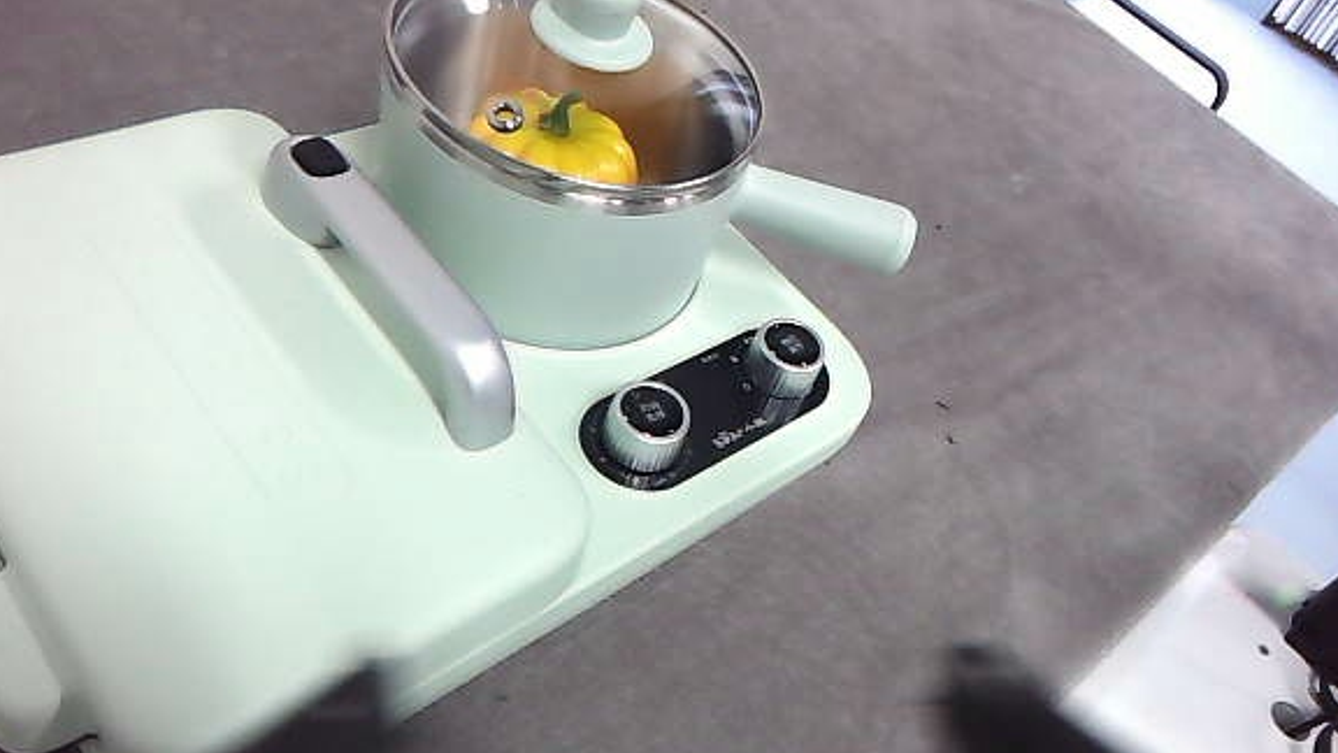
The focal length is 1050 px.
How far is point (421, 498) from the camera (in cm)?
35.8
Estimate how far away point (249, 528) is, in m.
0.334
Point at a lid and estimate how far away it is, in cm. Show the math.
Pixel: (498, 36)
Endpoints: (388, 60), (756, 90)
Apparent size = sqrt((756 - 388)^2 + (90 - 60)^2) = 369 px
Physical size ≈ 15.7 cm
Depth = focal length * physical size / apparent size = 1050 * 15.7 / 369 = 44.7 cm
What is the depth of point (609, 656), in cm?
43.8
